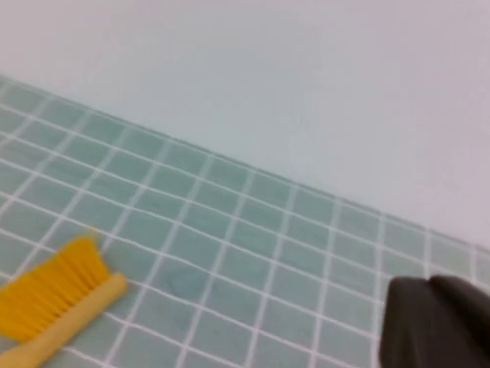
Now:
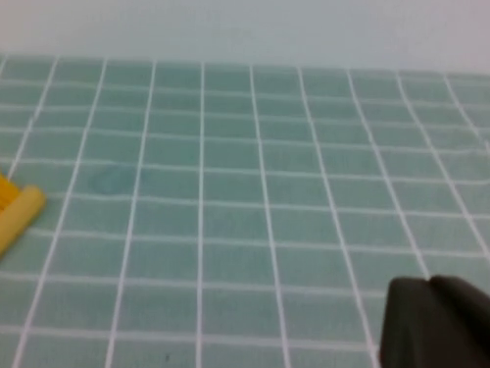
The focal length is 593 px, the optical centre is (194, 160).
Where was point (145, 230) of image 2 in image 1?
[201, 344]
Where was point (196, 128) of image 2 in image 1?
[271, 249]
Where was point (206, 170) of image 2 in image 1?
[270, 297]
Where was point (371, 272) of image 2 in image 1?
out of view
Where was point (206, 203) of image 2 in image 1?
[261, 332]
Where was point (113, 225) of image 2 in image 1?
[175, 329]
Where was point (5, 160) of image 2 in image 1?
[102, 232]
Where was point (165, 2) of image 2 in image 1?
[278, 122]
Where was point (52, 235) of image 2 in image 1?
[123, 324]
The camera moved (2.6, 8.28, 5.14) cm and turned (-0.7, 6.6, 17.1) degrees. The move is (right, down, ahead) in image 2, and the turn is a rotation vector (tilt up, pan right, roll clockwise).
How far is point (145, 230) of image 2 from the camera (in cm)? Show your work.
Match in image 1: (201, 344)
Lens distortion: small
Without the rotation = (201, 344) rotated by (0.7, -6.6, -17.1) degrees = (186, 336)
Parallax in y = 336 - 230 = 106 px
Pixels from centre = 336 - 160 = 176 px
Depth = (focal length · move down - pixels from centre · move ahead) / parallax = (593 · 8.28 - 176 · 5.14) / 106 = (4910.04 - 904.64) / 106 = 4005.4 / 106 = 37.8 cm
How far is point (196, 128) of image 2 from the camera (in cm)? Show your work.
Match in image 1: (271, 249)
Lens distortion: small
Without the rotation = (271, 249) rotated by (0.7, -6.6, -17.1) degrees = (225, 225)
Parallax in y = 225 - 128 = 97 px
Pixels from centre = 225 - 160 = 65 px
Depth = (focal length · move down - pixels from centre · move ahead) / parallax = (593 · 8.28 - 65 · 5.14) / 97 = (4910.04 - 334.1) / 97 = 4575.94 / 97 = 47.2 cm
